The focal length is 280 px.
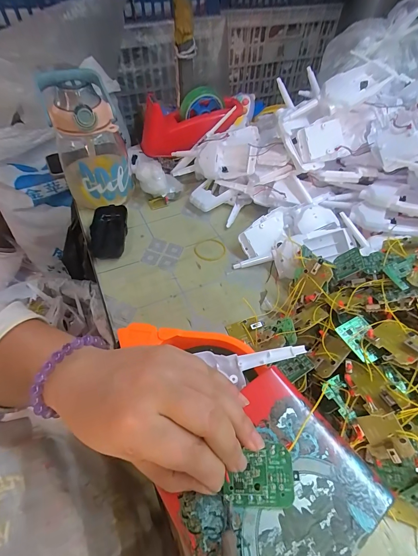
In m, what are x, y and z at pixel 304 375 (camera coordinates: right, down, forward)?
(0.092, 0.095, 0.273)

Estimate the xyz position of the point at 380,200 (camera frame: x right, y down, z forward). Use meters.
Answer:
(0.237, -0.107, 0.387)

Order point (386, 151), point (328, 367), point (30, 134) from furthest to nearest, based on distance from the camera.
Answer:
point (30, 134)
point (386, 151)
point (328, 367)

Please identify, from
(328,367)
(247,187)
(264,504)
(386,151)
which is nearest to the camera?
(264,504)

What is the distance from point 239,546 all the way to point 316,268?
0.254 m

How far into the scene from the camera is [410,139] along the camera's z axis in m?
0.382

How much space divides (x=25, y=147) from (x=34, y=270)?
17.09 inches

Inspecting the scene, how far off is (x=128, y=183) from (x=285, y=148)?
26.9 cm

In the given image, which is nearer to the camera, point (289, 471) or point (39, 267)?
point (289, 471)

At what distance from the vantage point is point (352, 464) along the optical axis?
18.3cm

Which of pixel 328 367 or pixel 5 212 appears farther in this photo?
pixel 5 212

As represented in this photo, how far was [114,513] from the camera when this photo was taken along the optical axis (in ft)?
0.935

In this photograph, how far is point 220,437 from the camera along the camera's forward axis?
0.504 ft

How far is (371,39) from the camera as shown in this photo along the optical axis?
1.885ft

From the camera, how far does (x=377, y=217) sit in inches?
15.31

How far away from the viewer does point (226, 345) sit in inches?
10.38

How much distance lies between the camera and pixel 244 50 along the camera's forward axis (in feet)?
3.449

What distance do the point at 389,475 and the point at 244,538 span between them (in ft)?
0.513

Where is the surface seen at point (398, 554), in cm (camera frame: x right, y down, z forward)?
(15.0, 21.9, 22.2)

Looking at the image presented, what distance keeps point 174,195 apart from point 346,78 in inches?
12.73

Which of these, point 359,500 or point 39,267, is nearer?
point 359,500

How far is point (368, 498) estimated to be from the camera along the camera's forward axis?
6.76 inches

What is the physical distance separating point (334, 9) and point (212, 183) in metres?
1.124
